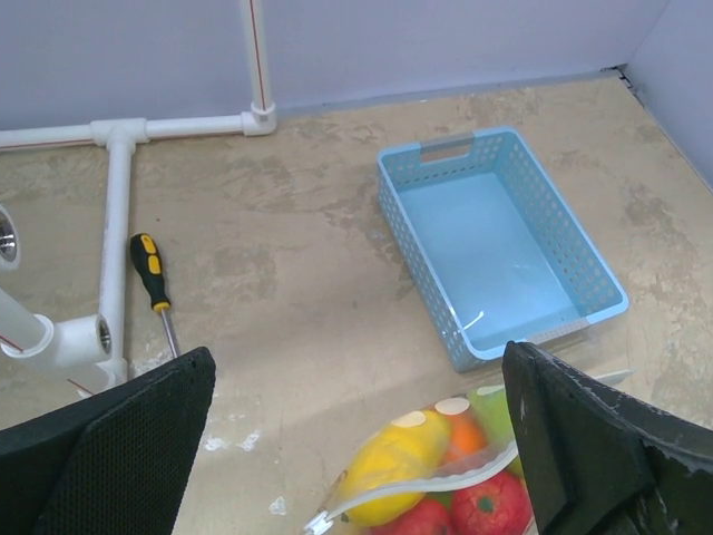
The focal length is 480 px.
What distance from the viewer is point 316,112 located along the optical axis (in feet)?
2.469

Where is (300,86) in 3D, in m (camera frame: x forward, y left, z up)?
(0.738, 0.085, 0.276)

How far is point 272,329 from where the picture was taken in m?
0.562

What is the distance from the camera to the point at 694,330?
23.89 inches

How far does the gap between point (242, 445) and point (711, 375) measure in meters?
0.578

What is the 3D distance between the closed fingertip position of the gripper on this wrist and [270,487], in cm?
39.1

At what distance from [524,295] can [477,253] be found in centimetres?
8.3

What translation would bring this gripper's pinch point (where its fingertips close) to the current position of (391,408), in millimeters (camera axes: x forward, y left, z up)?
(378, -36, -130)

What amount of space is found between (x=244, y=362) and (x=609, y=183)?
0.609 meters

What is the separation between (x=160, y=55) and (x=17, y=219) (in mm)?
269

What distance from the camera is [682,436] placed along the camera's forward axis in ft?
0.246

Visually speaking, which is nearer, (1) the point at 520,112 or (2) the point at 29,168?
(2) the point at 29,168

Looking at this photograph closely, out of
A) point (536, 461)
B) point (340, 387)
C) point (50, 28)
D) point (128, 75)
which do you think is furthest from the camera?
point (128, 75)

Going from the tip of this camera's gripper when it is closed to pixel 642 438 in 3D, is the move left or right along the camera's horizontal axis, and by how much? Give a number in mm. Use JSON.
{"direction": "right", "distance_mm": 42}

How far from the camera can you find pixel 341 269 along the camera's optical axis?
0.611 meters

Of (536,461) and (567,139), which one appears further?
(567,139)

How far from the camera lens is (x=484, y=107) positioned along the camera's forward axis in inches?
31.32

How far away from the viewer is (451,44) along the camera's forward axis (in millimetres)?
749

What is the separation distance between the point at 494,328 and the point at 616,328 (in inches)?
6.69

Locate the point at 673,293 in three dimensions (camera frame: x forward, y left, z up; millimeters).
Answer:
(635, -443, -37)

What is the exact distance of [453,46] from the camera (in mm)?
757

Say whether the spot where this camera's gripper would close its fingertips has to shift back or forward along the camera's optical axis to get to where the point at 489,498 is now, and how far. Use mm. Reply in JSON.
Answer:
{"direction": "forward", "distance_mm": 203}

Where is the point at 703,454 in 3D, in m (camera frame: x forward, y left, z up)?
(0.064, -0.050, -0.027)

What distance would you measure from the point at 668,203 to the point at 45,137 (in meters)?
0.907

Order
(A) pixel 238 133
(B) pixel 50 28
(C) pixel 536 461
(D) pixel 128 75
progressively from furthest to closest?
(A) pixel 238 133 → (D) pixel 128 75 → (B) pixel 50 28 → (C) pixel 536 461

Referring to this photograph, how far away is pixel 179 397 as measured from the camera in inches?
4.49

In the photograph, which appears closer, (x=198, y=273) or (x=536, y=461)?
(x=536, y=461)
